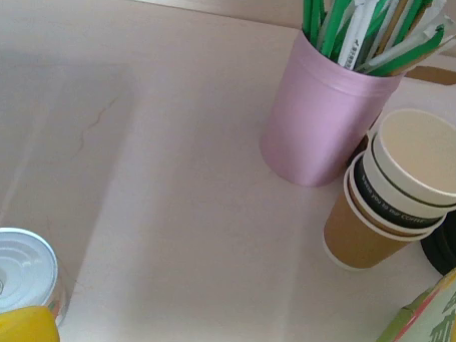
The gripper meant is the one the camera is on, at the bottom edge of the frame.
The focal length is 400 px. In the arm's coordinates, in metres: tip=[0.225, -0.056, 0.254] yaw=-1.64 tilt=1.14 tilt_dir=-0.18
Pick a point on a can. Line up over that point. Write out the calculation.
Can: pixel (2, 270)
Where the gripper would land: below the image
Error right in the image ~ -0.130 m
Error up in the image ~ 0.087 m
Image right, in the arm's axes = (cos(yaw), sin(yaw)) = (cos(-1.64), sin(-1.64)) = (-0.069, -0.998)
Image up, in the arm's axes = (-sin(yaw), cos(yaw)) = (0.998, -0.069)
Move = error right * image right + error up * image up = -0.130 * (-0.069, -0.998) + 0.087 * (0.998, -0.069) = (0.096, 0.124) m
Goal = tip + move = (0.225, -0.056) + (0.096, 0.124) = (0.321, 0.068) m
Distance to move = sqrt(0.096**2 + 0.124**2) = 0.157 m
Lined up to begin with (within 0.02 m)? 0.157 >= 0.02, so no
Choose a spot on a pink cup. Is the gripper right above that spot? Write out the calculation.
Pink cup: pixel (328, 104)
Where the gripper would land: below the image
Error right in the image ~ 0.102 m
Error up in the image ~ 0.247 m
Image right, in the arm's axes = (cos(yaw), sin(yaw)) = (cos(-1.64), sin(-1.64)) = (-0.069, -0.998)
Image up, in the arm's axes = (-sin(yaw), cos(yaw)) = (0.998, -0.069)
Move = error right * image right + error up * image up = 0.102 * (-0.069, -0.998) + 0.247 * (0.998, -0.069) = (0.239, -0.119) m
Goal = tip + move = (0.225, -0.056) + (0.239, -0.119) = (0.464, -0.175) m
Distance to move = sqrt(0.239**2 + (-0.119)**2) = 0.267 m
Lined up (within 0.02 m)? 0.267 >= 0.02, so no
